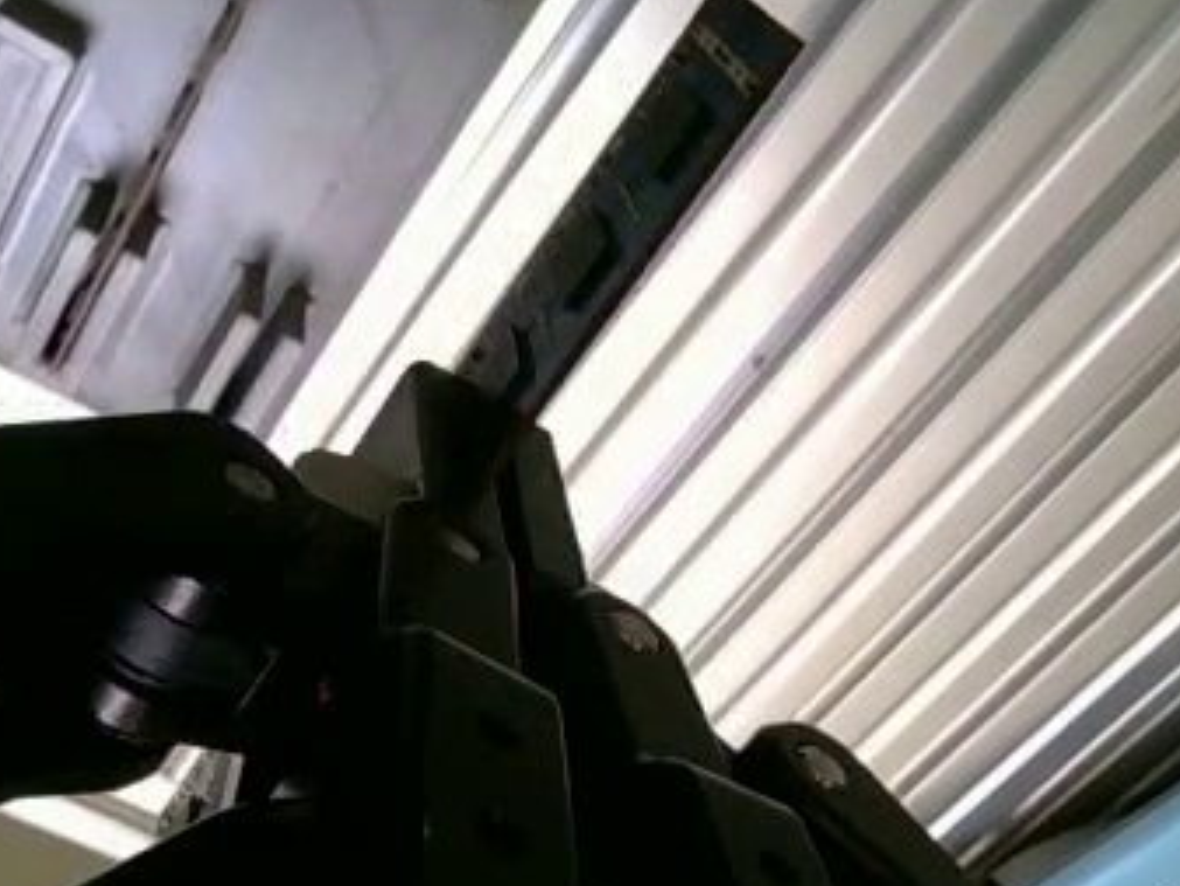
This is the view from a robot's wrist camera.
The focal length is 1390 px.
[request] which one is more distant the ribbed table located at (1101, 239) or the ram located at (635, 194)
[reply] the ribbed table
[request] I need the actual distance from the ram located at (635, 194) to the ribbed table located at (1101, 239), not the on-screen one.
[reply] about 21.0 centimetres
